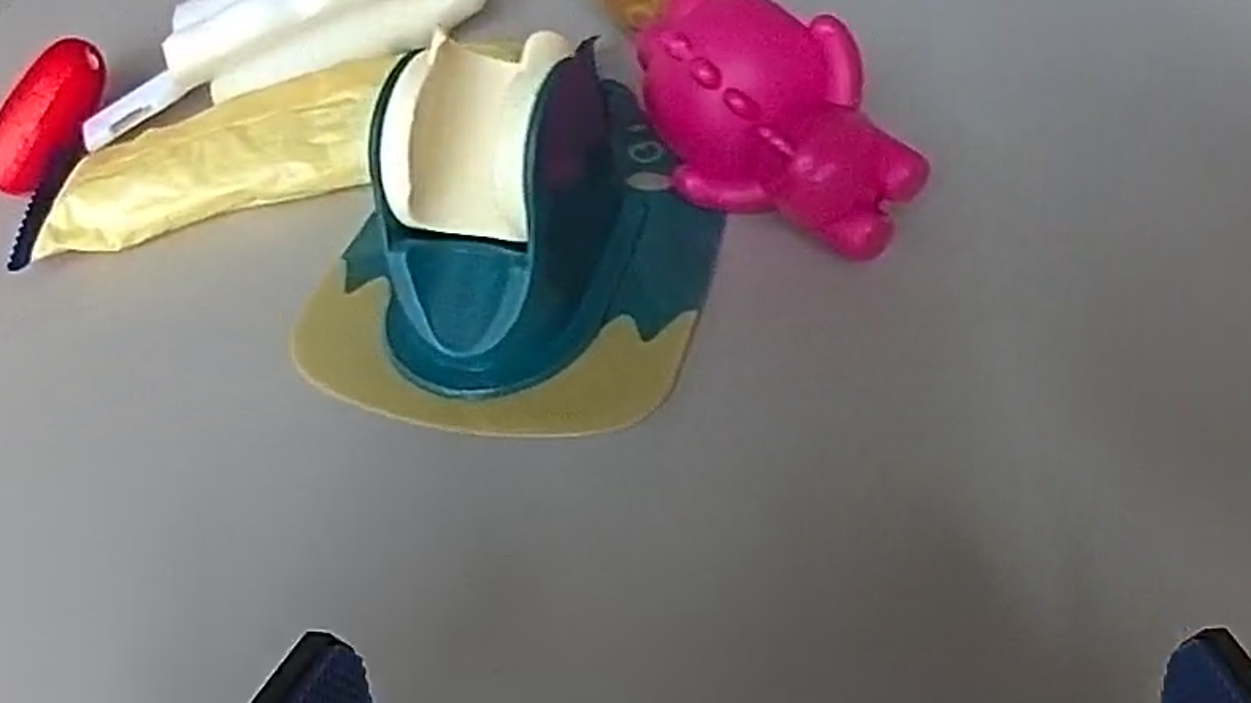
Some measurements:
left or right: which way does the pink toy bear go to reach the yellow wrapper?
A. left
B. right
A.
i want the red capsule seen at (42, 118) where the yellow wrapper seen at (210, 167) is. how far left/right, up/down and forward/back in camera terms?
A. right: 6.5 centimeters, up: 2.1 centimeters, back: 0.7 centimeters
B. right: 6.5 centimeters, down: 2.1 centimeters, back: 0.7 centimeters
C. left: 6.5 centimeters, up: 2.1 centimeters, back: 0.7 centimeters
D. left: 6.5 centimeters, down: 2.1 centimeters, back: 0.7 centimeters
B.
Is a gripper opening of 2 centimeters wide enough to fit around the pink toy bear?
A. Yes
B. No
B.
